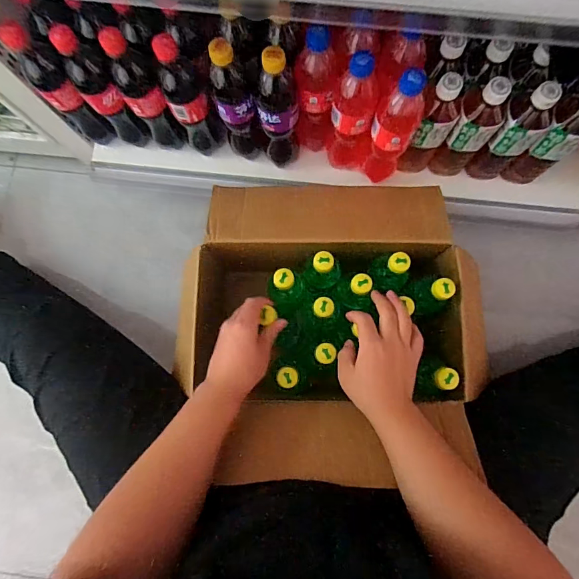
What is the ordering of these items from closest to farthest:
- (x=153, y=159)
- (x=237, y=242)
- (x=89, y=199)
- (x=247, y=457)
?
(x=247, y=457) < (x=237, y=242) < (x=153, y=159) < (x=89, y=199)

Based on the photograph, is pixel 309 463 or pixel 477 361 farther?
pixel 477 361

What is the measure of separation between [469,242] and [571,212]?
0.18m

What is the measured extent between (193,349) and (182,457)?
0.596ft

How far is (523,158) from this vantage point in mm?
627

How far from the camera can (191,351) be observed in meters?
0.58

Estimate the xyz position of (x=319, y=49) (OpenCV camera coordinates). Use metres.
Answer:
(0.038, -0.296, 0.486)

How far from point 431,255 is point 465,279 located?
0.06m

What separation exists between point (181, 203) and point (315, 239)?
0.34 metres

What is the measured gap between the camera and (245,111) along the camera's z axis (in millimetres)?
570

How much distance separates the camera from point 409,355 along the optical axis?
0.51 m

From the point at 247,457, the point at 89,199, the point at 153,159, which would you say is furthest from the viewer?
the point at 89,199

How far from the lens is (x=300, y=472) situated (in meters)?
0.48

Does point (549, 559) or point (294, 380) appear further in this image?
point (294, 380)

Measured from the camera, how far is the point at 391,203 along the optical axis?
0.63m

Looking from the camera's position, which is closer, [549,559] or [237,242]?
[549,559]

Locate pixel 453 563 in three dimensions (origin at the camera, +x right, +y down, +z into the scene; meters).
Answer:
(0.155, 0.260, 0.374)

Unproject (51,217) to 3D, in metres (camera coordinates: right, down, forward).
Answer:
(-0.503, -0.153, 0.838)

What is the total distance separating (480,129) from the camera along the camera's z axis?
55.4 cm

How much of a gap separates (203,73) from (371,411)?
19.63 inches

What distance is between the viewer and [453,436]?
516 millimetres

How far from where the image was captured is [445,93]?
0.51 meters

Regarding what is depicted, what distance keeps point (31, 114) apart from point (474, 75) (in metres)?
0.71
